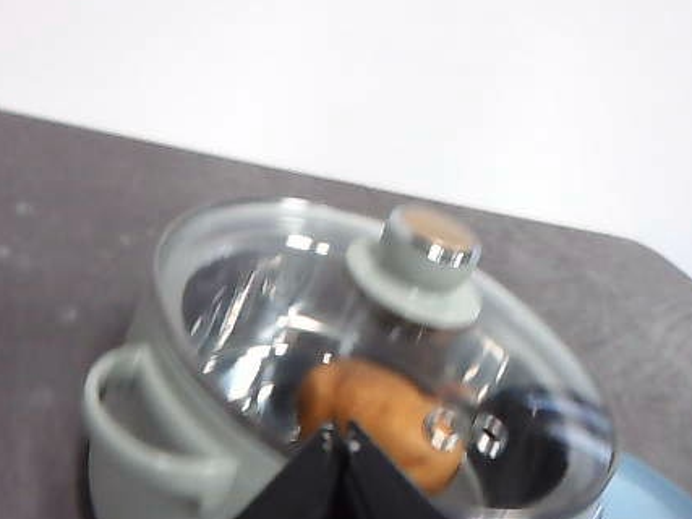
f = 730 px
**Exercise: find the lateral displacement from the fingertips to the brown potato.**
0.004 metres to the right

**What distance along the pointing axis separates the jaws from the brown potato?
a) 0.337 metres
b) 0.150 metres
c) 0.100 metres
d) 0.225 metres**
d

